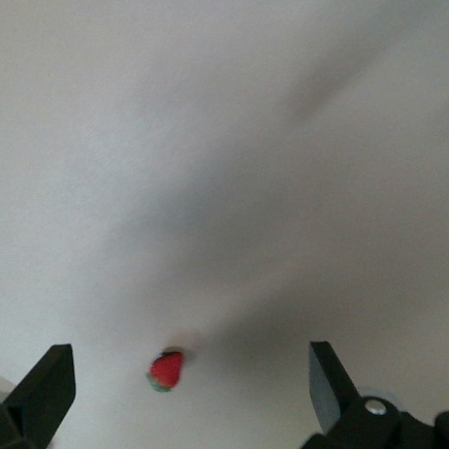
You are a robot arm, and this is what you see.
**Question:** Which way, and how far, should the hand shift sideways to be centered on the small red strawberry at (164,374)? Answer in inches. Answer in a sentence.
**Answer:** To be in line with the small red strawberry at (164,374), the fingertips should slide 1.4 inches left.

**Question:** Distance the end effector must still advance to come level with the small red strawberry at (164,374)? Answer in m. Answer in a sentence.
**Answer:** The forward offset of the small red strawberry at (164,374) from the gripper's fingertips along the tool axis is 0.187 metres.

